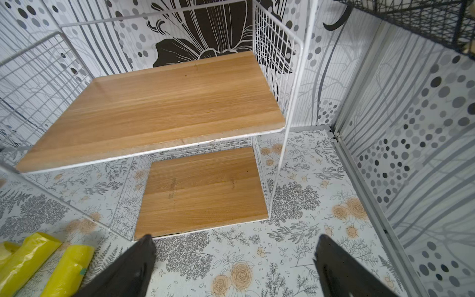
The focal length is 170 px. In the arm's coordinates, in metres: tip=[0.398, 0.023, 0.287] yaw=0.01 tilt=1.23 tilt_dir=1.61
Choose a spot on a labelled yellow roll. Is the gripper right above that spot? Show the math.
Labelled yellow roll: at (65, 281)
Where the gripper would land: (248, 294)
Gap right in the picture ≈ -0.314 m
Gap up in the picture ≈ 0.012 m
Picture right, in the arm's axes = (cos(yaw), sin(yaw)) = (cos(0.01), sin(0.01)) = (1.000, 0.010)
Picture up, in the arm's axes = (-sin(yaw), cos(yaw)) = (-0.010, 1.000)
Move = gap right × picture right + gap up × picture up = -0.314 × (1.000, 0.010) + 0.012 × (-0.010, 1.000) = (-0.314, 0.009) m
Target = tip + move = (0.398, 0.023) + (-0.314, 0.009) = (0.084, 0.032) m
Length of the move = √((-0.314)² + 0.009²) = 0.314 m
Lined up (within 0.02 m)? 0.314 ≥ 0.02, so no
